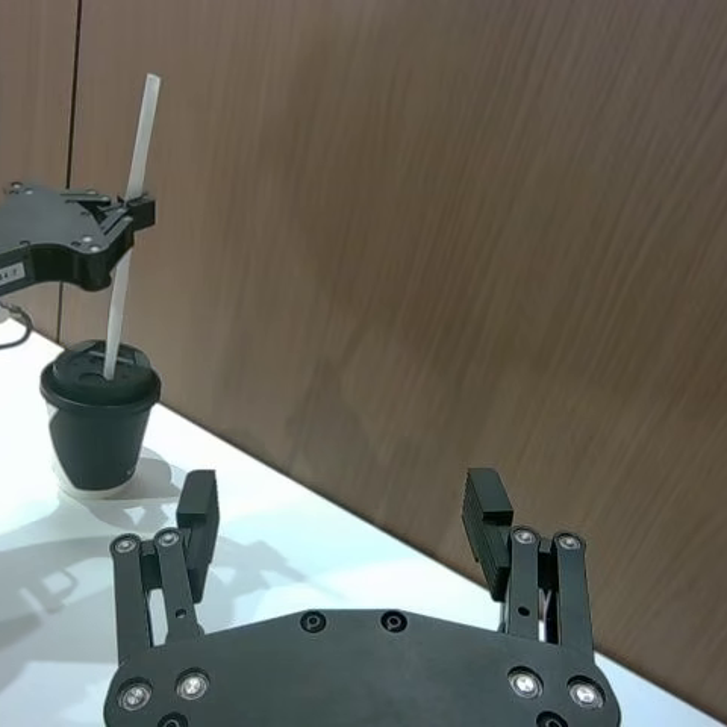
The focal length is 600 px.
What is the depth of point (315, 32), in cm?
44.0
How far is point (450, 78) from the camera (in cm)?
39.9
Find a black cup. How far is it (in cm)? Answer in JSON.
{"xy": [97, 415], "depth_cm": 42.2}
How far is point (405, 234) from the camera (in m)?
0.443
